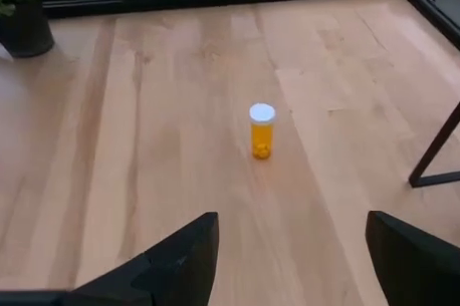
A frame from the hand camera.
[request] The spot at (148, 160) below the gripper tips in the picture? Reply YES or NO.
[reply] NO
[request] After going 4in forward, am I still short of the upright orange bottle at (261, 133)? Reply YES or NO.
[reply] YES
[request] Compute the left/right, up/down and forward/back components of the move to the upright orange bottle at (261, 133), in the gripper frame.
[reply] left 0.4in, down 1.1in, forward 9.0in
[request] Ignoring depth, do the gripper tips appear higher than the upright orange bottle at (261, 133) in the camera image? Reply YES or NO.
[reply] NO
